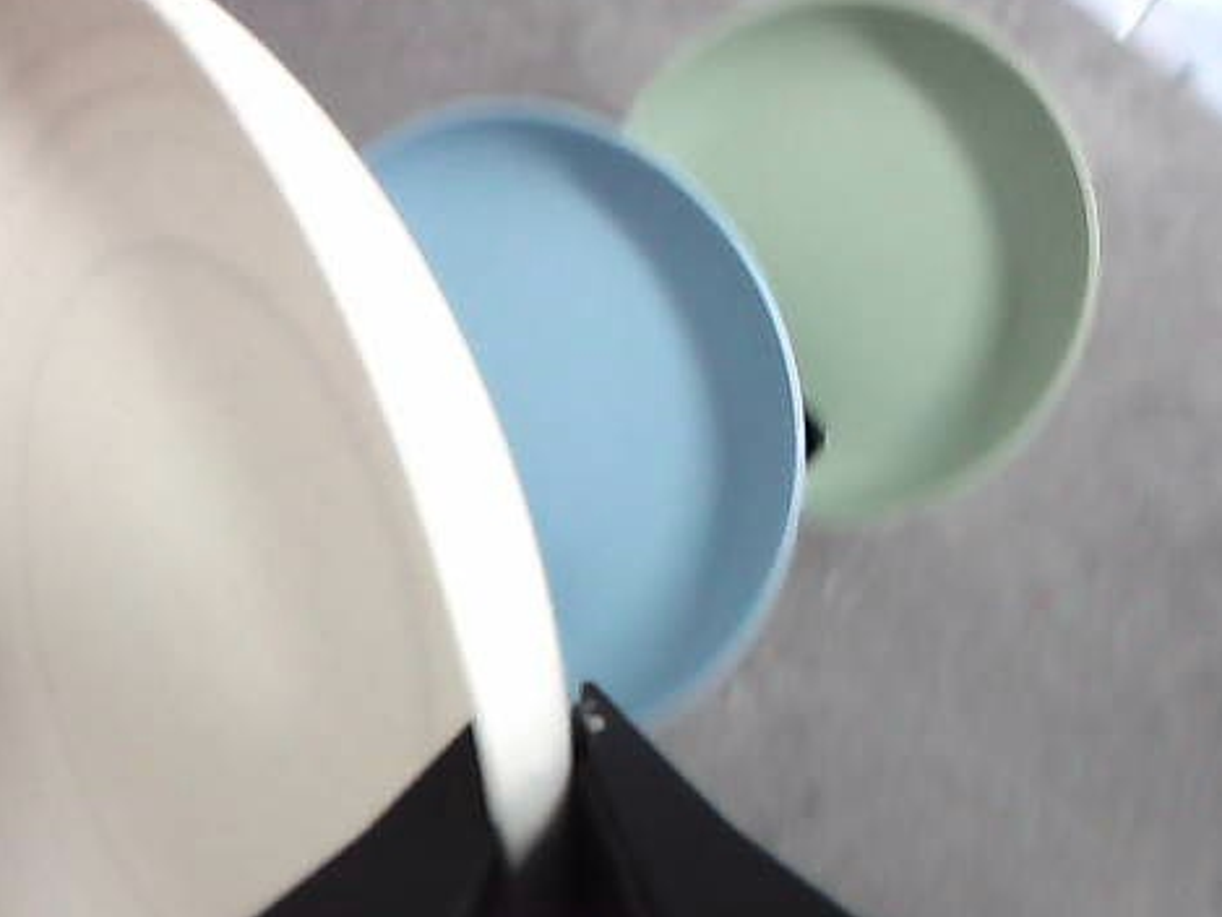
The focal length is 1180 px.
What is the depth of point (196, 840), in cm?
19.2
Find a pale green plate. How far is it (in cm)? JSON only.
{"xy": [897, 170], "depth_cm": 43.7}
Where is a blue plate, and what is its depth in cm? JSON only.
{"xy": [608, 295], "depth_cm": 35.6}
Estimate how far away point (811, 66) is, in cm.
43.8
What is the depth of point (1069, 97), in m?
0.760
